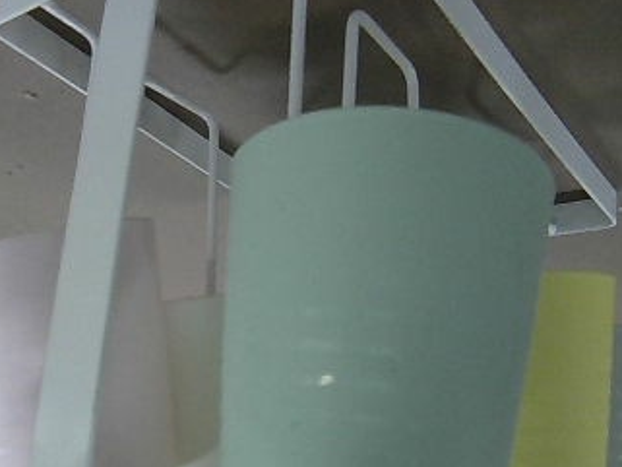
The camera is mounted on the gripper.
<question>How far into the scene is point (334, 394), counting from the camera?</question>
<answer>169 mm</answer>
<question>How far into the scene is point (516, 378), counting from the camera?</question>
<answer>186 mm</answer>
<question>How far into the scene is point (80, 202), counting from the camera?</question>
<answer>221 mm</answer>
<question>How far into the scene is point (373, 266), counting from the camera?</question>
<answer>175 mm</answer>
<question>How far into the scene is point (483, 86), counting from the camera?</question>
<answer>323 mm</answer>
